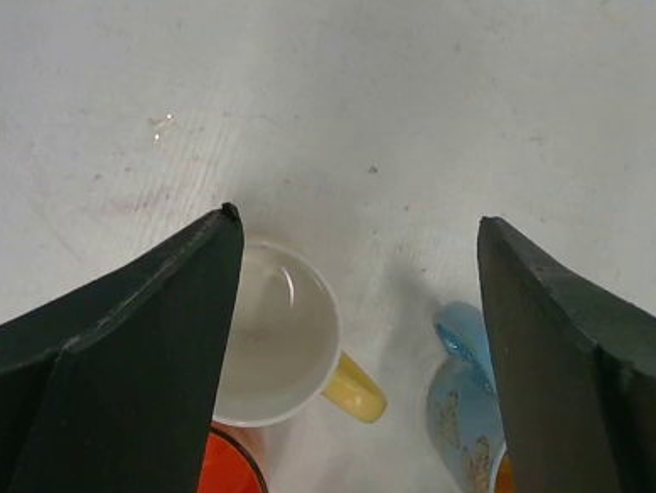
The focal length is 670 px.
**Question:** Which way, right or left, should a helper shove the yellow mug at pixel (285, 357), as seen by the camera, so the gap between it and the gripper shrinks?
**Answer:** Right

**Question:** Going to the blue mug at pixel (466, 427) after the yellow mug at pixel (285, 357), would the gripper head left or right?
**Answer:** Right

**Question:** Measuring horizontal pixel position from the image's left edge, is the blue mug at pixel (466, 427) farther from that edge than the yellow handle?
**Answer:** Yes

